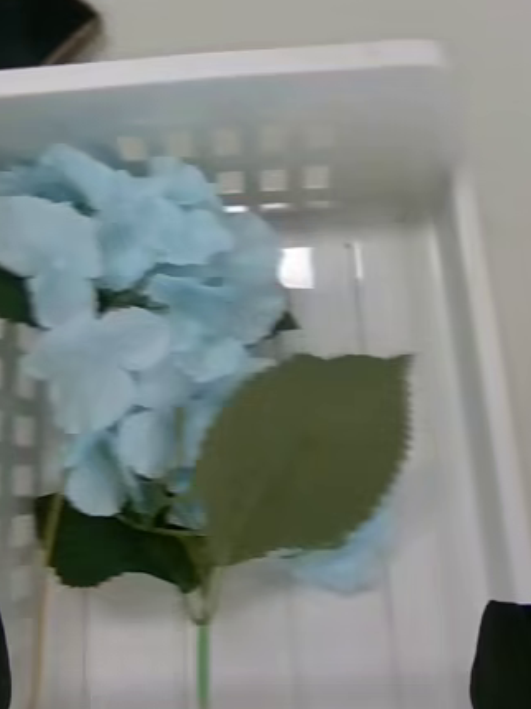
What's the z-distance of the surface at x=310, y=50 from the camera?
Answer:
29.6 cm.
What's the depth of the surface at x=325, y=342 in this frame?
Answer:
38.2 cm.
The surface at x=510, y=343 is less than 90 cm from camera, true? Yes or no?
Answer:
Yes.
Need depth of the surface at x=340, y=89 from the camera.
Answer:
30.1 cm.
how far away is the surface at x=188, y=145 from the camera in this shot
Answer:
33.1 cm.
